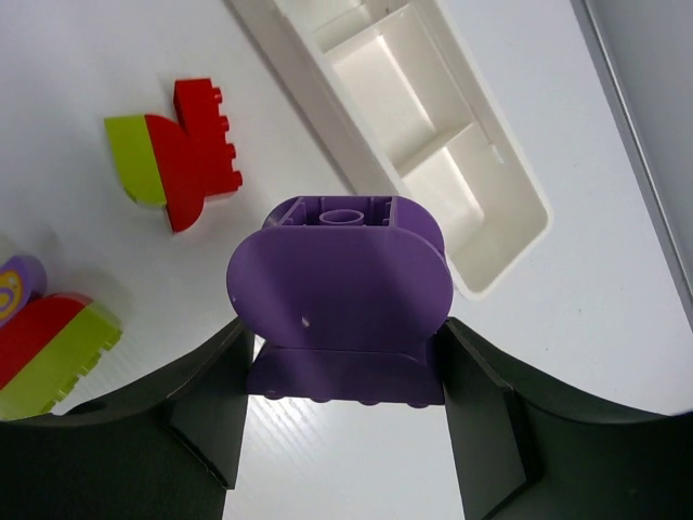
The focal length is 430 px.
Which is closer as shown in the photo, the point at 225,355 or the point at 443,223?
the point at 225,355

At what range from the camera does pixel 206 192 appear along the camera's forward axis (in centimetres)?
23.2

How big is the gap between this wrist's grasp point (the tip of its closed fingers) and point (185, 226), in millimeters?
125

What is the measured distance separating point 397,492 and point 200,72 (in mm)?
321

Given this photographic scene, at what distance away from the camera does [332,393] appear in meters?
0.126

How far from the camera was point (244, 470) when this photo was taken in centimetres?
27.1

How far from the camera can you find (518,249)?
0.966 feet

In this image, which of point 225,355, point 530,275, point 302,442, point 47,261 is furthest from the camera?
point 530,275

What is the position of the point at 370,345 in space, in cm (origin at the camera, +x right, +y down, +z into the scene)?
(0.5, 2.2, 11.8)

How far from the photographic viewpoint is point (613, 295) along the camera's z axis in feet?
1.378

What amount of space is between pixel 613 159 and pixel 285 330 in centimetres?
42.5

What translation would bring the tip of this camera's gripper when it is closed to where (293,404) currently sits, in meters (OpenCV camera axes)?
(-0.038, 0.071, 0.135)

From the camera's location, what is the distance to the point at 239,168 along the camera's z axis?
26.8cm

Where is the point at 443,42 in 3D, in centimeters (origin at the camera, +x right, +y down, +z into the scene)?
(5.7, -14.3, 27.2)

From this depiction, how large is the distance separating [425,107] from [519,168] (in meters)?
0.083

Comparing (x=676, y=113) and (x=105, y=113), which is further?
(x=676, y=113)

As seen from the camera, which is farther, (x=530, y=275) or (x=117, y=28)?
(x=530, y=275)

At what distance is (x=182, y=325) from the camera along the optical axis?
10.04 inches

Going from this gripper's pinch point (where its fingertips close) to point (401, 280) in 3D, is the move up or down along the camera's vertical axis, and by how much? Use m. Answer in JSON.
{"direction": "up", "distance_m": 0.018}

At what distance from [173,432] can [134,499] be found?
14 millimetres

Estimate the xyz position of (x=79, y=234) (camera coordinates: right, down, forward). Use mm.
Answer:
(-151, -17, 232)

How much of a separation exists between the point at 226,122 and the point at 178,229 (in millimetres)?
66

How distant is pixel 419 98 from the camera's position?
31.5cm

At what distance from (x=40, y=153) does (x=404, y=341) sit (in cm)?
22.5

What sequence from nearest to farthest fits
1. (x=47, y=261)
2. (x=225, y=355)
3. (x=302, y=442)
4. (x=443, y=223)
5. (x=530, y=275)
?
(x=225, y=355)
(x=47, y=261)
(x=302, y=442)
(x=443, y=223)
(x=530, y=275)

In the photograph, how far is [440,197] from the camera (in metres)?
0.328

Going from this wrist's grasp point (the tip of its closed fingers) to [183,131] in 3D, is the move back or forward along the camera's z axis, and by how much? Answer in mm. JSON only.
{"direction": "forward", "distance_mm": 80}
